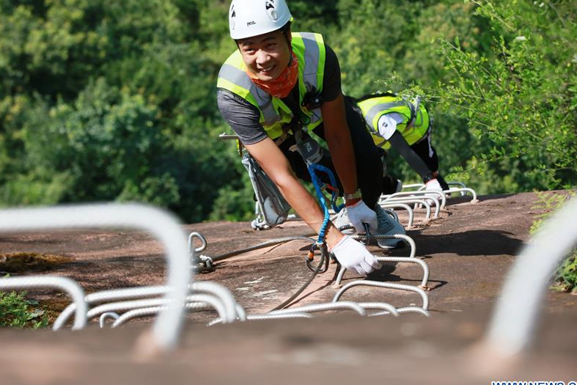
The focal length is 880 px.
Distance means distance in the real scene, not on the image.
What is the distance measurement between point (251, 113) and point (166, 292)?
2.08 m

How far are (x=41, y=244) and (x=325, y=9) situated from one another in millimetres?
19963

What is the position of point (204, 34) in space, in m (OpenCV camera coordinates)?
(-2.83, -5.34, 29.93)

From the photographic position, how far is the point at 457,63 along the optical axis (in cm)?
484

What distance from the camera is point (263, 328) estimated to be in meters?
2.27

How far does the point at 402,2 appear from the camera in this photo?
24334mm

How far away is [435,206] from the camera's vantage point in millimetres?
7275

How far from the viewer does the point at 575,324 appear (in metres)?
2.16

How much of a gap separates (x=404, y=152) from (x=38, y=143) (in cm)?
1802

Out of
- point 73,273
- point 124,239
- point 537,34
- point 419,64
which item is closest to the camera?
point 537,34

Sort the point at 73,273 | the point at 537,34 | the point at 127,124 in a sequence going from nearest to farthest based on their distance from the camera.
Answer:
the point at 537,34
the point at 73,273
the point at 127,124

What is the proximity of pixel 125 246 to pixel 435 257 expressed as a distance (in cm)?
355

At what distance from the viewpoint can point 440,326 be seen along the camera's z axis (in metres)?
2.12

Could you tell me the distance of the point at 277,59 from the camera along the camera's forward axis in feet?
14.6

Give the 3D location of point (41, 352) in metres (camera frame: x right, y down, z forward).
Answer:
(-0.59, 0.38, 2.12)

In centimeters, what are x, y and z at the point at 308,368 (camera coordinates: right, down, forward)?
(4, 39, 196)

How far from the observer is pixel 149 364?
206 cm

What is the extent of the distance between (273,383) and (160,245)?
5.60 meters

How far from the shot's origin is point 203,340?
2174 millimetres

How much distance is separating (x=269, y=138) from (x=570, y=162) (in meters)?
1.52

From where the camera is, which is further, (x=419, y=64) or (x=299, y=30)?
(x=299, y=30)

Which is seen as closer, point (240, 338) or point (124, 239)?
point (240, 338)

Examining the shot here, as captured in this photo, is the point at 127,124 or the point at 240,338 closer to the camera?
the point at 240,338
